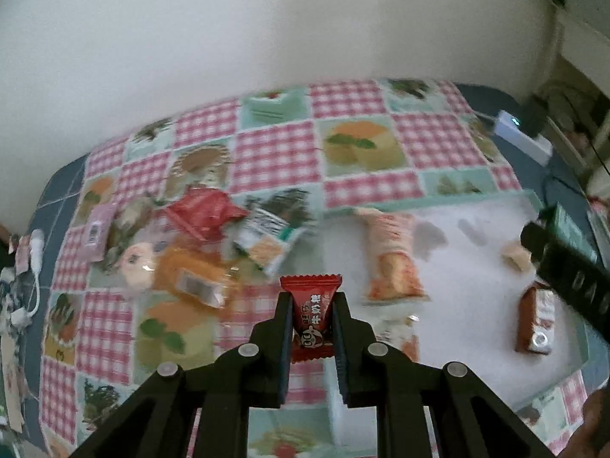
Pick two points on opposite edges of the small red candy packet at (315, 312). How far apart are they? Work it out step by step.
Physical size ≈ 3.8 cm
Edge pixels: (310, 275), (321, 357)
Size in pixels = √((321 - 310)² + (357 - 275)²) = 83 px
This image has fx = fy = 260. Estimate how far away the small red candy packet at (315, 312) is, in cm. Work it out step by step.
Distance = focal length × physical size / size in pixels = 260 × 3.8 / 83 = 11.9 cm
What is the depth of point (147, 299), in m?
0.267
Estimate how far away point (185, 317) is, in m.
0.252
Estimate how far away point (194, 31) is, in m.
0.320
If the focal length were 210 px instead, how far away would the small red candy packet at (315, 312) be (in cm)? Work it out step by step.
Distance = focal length × physical size / size in pixels = 210 × 3.8 / 83 = 9.6 cm
